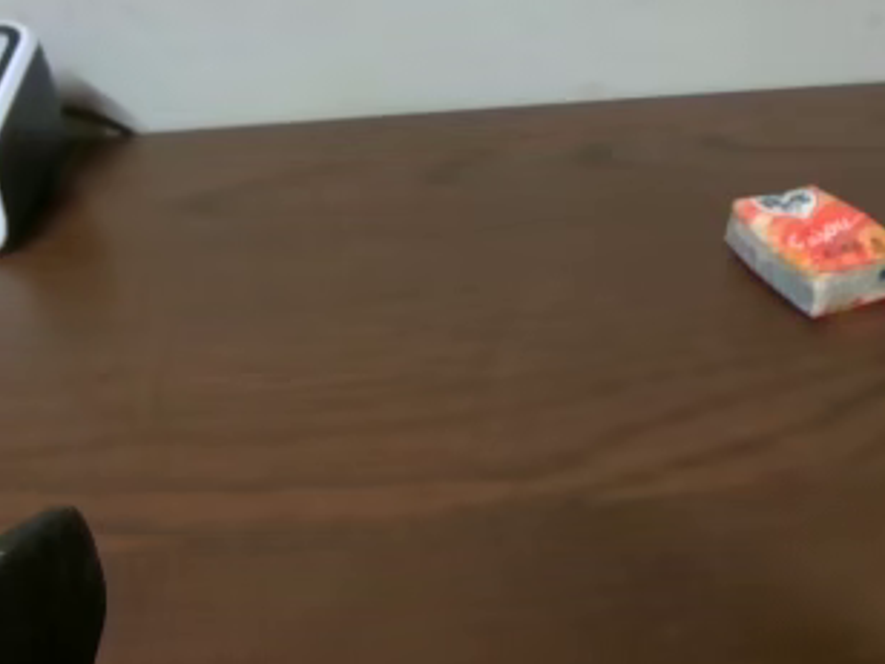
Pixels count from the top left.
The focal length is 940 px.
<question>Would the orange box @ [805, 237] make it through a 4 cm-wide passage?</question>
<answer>No.</answer>
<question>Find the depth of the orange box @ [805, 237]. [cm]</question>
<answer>42.9</answer>
